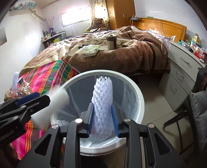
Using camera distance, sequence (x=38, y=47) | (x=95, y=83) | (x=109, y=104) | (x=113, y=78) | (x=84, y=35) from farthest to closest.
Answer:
(x=38, y=47), (x=84, y=35), (x=95, y=83), (x=113, y=78), (x=109, y=104)

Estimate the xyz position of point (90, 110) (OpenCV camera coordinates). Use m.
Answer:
(-0.014, 0.030, 0.095)

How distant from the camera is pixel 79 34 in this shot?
2.125 meters

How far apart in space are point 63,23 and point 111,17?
1.517 m

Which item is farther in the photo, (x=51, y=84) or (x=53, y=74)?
(x=53, y=74)

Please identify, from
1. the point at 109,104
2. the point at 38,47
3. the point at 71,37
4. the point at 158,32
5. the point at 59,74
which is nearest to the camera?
the point at 109,104

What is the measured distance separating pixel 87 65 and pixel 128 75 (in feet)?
1.074

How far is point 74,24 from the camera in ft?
6.083

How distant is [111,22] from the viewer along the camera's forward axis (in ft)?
5.564

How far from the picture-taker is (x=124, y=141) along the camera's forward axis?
0.108 metres

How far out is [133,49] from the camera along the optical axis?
520mm

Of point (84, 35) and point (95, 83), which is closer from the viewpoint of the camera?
point (95, 83)

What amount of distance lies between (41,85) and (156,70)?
0.825m

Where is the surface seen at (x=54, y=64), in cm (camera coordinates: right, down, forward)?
(-27.2, -12.7, 38.6)

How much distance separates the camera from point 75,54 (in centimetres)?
56.9

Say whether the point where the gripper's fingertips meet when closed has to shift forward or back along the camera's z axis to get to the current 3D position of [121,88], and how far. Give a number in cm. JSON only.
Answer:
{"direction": "forward", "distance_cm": 11.9}

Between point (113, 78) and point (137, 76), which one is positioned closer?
point (113, 78)

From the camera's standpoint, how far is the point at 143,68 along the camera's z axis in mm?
565

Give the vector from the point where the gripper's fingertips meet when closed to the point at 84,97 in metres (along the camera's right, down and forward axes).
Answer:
(-0.064, 0.008, 0.163)

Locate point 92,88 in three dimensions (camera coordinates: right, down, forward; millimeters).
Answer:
(-33, 11, 293)

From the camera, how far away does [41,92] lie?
0.228 metres

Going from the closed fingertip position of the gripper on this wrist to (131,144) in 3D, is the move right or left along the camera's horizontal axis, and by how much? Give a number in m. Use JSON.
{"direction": "right", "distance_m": 0.021}

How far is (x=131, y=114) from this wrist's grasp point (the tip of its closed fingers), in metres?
0.115

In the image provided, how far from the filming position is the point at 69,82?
0.240m

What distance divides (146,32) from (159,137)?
996 millimetres

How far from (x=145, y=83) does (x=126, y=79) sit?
0.786m

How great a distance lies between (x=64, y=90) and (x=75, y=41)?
0.791 m
